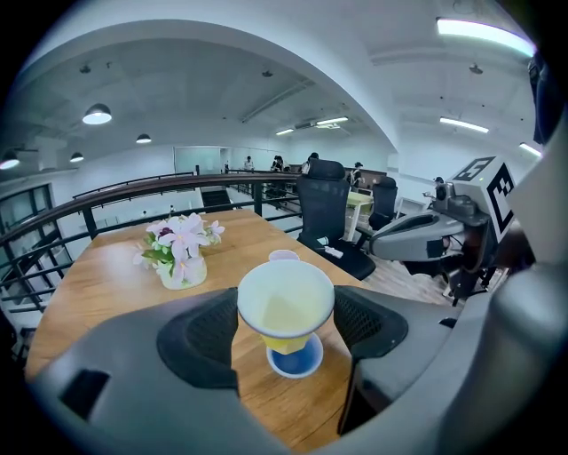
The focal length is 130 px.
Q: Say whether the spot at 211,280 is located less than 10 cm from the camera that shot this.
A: No.
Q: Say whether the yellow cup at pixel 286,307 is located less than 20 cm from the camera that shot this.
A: Yes.
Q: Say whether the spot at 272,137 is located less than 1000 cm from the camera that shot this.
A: Yes.
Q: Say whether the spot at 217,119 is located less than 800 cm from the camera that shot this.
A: Yes.
